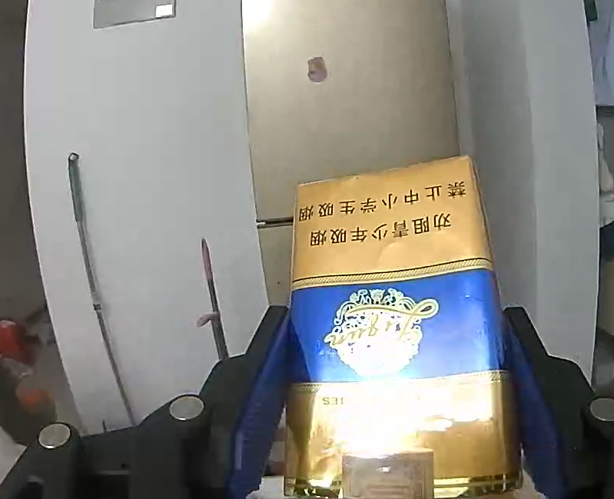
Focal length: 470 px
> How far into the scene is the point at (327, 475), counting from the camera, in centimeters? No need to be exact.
Roughly 9 centimeters.
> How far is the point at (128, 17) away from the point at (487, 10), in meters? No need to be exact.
I get 1.27 meters.
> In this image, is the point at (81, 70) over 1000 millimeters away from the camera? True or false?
True
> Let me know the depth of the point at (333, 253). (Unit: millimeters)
Its depth is about 116 millimeters.
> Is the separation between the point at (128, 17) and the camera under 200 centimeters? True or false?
True
